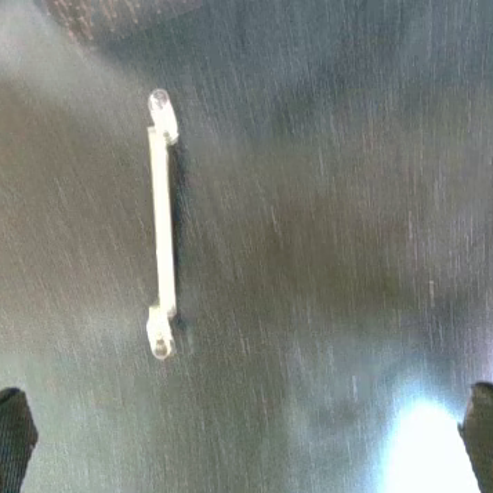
- the shiny metal wrench @ <165, 130> left-right relation to gripper: left
- fingertips to the shiny metal wrench @ <165, 130> along approach axis (millimeters): 305
